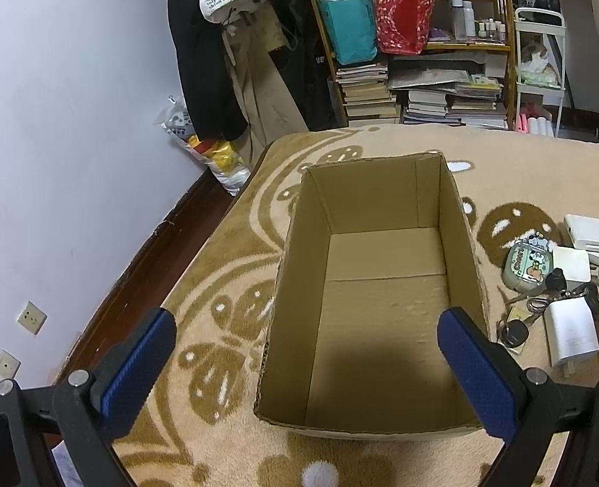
Input: If I'm looking through this camera, how far away is point (85, 332)?
Output: About 89.9 cm.
Input: Estimate how far from the lens point (282, 418) is.
Output: About 20.7 cm.
Input: Could you estimate how far point (78, 191) is from the camera?
Output: About 84.1 cm.
